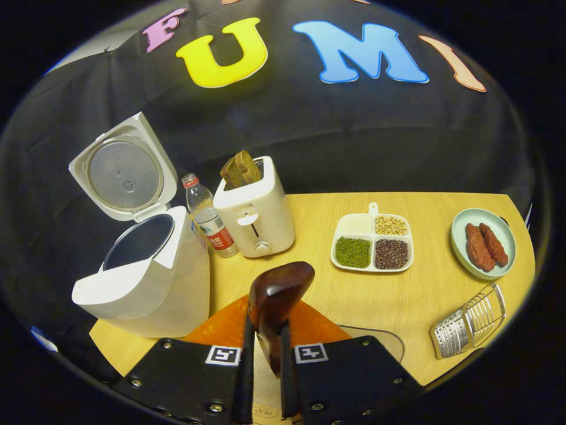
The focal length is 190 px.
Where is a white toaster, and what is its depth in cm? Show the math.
Location: (254, 212)
Endpoints: (223, 222), (284, 198)
Size in pixels = √((284 - 223)² + (222 - 198)²) = 66 px
Physical size ≈ 12.3 cm
Depth = focal length · physical size / size in pixels = 190 · 12.3 / 66 = 35.4 cm
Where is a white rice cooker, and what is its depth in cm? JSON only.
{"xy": [151, 289], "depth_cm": 19.2}
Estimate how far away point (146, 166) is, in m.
0.331
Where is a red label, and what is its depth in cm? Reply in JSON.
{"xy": [220, 239], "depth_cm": 40.4}
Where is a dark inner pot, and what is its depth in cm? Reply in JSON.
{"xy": [140, 242], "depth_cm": 37.1}
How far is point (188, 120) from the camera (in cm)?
56.5
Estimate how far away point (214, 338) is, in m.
0.077
